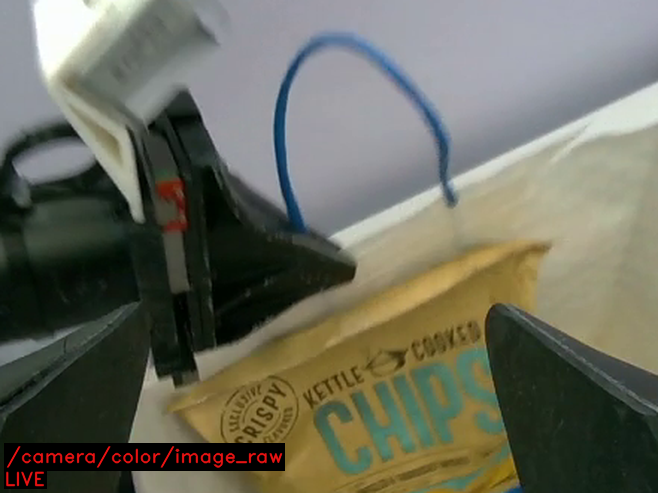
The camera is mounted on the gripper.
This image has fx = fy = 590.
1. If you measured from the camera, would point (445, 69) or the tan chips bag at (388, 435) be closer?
The closer one is the tan chips bag at (388, 435).
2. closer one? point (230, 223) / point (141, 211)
It looks like point (141, 211) is nearer.
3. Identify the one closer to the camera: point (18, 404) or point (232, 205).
It's point (18, 404).
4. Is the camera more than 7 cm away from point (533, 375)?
yes
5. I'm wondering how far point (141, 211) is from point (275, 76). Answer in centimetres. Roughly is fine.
38 cm
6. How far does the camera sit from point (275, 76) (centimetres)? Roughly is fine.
54 cm from the camera.
